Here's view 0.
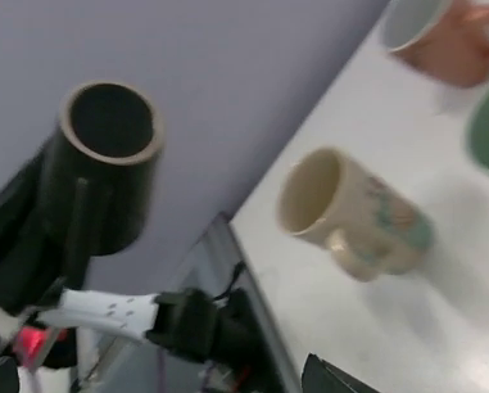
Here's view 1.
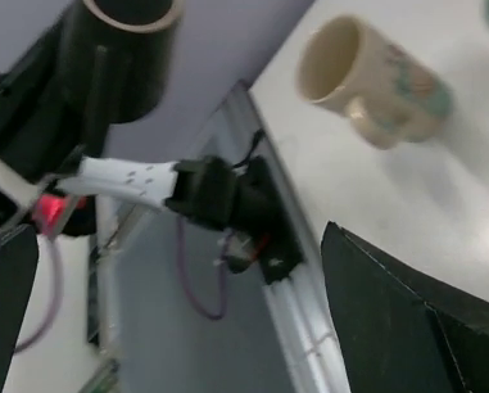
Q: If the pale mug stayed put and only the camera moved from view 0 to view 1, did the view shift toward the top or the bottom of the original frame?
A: the bottom
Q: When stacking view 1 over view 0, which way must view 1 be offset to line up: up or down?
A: down
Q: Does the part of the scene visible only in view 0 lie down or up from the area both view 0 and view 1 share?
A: up
